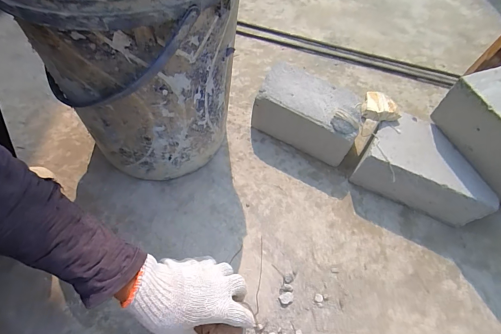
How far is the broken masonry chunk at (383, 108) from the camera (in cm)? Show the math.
Opposite edges: (361, 112), (400, 112)
Real size ≈ 7.0 cm
Size in the image = 400 - 361 = 39 px
Focal length ≈ 300 px
Depth = focal length × real size / size in the image = 300 × 7.0 / 39 = 53.8 cm
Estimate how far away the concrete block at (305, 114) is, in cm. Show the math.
Opposite edges: (259, 89), (356, 136)
Real size ≈ 21.4 cm
Size in the image = √((356 - 259)² + (136 - 89)²) = 108 px
Depth = focal length × real size / size in the image = 300 × 21.4 / 108 = 59.4 cm
